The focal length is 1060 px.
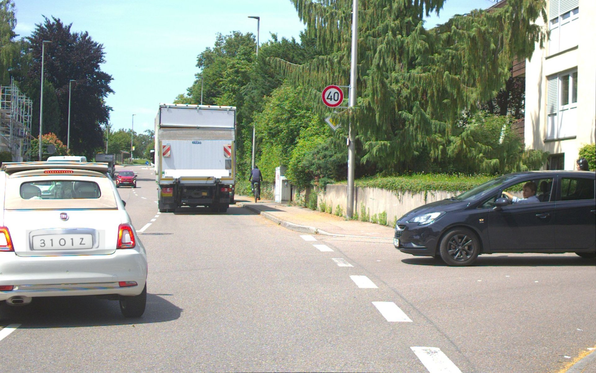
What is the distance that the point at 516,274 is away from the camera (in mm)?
15445

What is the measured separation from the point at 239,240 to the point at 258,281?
8152 mm

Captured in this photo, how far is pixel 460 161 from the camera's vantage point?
31.6 m

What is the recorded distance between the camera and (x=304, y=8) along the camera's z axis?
34666 mm

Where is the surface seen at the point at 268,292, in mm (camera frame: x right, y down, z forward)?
(-332, 1326, 12993)

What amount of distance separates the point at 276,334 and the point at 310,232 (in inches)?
596

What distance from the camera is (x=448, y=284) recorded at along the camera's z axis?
1410 centimetres

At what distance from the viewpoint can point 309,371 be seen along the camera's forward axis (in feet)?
26.0

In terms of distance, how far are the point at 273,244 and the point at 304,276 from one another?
20.8 ft

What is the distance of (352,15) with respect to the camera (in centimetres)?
3343

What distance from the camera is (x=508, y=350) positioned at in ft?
29.6

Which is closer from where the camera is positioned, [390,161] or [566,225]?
[566,225]

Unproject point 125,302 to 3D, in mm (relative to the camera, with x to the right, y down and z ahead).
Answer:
(-1629, 1134, 10164)

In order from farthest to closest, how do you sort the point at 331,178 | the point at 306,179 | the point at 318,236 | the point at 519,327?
the point at 306,179
the point at 331,178
the point at 318,236
the point at 519,327

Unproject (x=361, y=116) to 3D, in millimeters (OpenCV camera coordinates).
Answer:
(1729, -1746, 28114)

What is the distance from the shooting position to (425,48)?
98.6 ft

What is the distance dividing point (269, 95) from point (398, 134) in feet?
79.4

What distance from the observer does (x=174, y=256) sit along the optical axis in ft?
58.9

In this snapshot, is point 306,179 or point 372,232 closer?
point 372,232

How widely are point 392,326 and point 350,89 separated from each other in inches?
736

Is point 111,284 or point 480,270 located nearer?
point 111,284

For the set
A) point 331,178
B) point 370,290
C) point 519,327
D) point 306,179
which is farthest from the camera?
point 306,179

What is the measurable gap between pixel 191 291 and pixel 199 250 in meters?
6.59
